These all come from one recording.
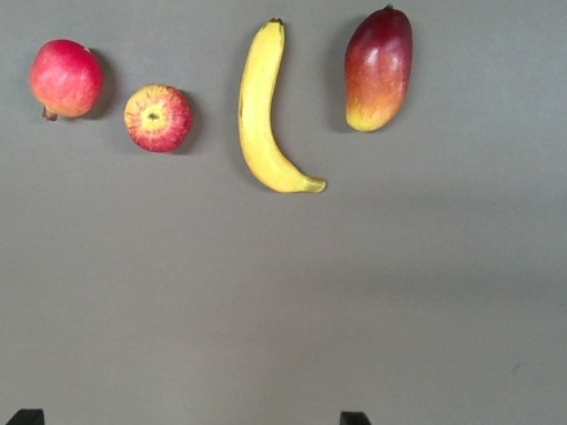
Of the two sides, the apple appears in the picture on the left.
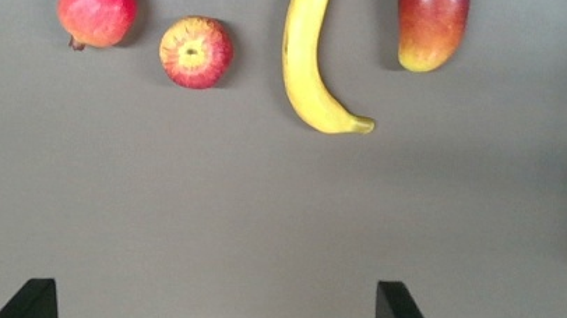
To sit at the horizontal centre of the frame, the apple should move right.
